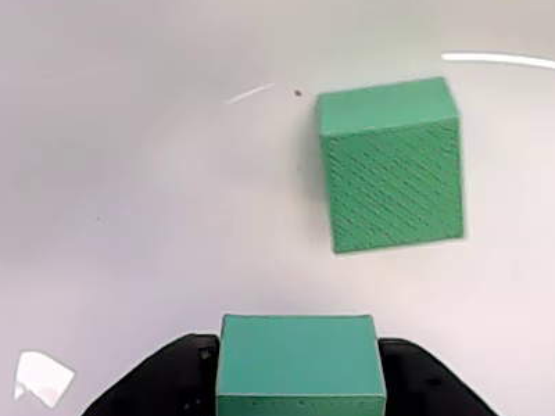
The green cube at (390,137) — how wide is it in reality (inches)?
0.8 inches
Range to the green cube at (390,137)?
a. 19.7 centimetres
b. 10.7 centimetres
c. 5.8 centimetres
b
